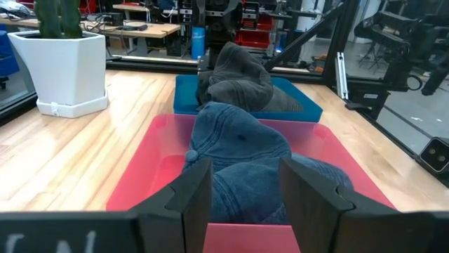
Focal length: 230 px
The denim hat at (242, 158) is at a depth of 251 millimetres.
